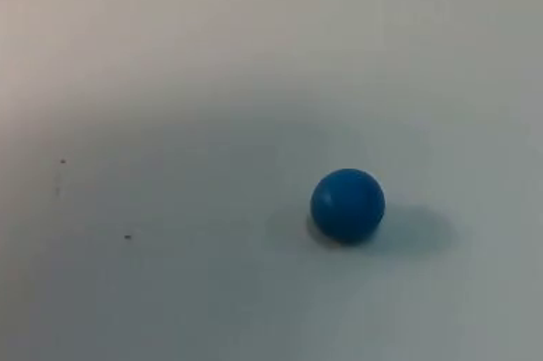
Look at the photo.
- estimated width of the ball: 0.04 m.
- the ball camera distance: 0.49 m.
